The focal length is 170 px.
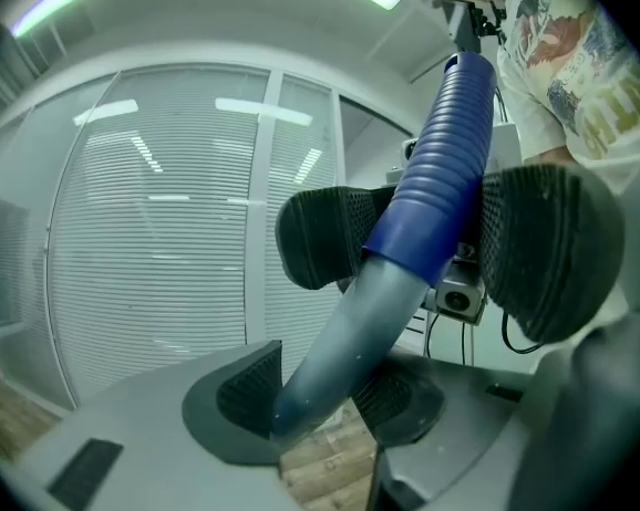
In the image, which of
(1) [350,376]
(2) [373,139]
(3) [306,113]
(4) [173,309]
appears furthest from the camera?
(2) [373,139]

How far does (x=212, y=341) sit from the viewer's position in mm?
612

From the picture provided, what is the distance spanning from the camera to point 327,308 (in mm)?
860

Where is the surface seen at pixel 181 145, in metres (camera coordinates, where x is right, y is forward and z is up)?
(-0.681, 0.587, 0.557)

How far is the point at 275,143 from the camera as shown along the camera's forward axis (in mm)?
791

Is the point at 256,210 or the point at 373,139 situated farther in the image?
the point at 373,139

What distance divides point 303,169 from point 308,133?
0.28 m

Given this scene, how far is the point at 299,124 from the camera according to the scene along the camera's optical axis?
862 mm

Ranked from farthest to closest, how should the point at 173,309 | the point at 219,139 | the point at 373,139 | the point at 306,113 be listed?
the point at 373,139, the point at 306,113, the point at 219,139, the point at 173,309

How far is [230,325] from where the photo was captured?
65.6 cm

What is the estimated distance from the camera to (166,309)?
54.1cm

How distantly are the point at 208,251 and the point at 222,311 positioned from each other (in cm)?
27.2

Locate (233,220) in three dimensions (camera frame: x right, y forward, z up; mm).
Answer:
(-392, 693, 160)

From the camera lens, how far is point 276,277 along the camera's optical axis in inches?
29.90

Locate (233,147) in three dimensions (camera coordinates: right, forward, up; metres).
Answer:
(-0.432, 0.699, 0.552)

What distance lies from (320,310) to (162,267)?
781 millimetres

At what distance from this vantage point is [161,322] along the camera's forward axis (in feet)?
1.71

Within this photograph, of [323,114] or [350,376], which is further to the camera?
[323,114]

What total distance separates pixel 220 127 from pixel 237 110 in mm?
166

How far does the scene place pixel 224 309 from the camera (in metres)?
0.65

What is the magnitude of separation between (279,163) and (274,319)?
792 millimetres

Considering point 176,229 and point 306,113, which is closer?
point 176,229

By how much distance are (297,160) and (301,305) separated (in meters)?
0.77
